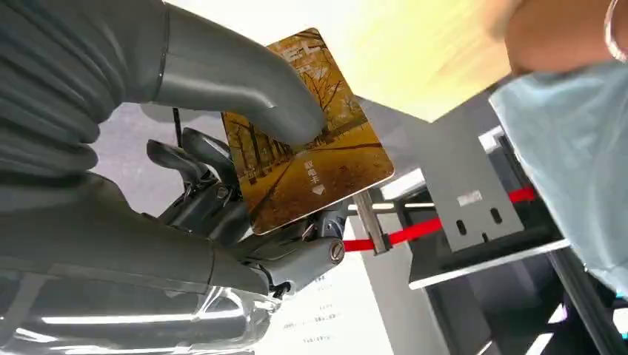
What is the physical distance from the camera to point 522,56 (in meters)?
0.374

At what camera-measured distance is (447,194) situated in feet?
3.312

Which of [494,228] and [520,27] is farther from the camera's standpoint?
[494,228]

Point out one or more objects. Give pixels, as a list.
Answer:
- card (326, 168)

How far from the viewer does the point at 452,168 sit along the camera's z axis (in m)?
1.019

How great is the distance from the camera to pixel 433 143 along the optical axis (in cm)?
106.2

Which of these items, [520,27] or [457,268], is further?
[457,268]

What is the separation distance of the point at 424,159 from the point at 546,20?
2.472ft

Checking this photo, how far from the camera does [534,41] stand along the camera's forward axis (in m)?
0.352

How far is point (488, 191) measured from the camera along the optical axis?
0.945 metres

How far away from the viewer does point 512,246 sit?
2.799 ft

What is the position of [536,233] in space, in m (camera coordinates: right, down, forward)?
(0.585, 0.140, 0.837)

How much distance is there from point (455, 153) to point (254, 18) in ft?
3.000

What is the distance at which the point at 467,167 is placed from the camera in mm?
999

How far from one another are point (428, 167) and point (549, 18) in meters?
0.755

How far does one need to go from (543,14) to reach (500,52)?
119 mm

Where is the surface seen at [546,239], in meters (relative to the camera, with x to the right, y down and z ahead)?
(0.596, 0.154, 0.817)
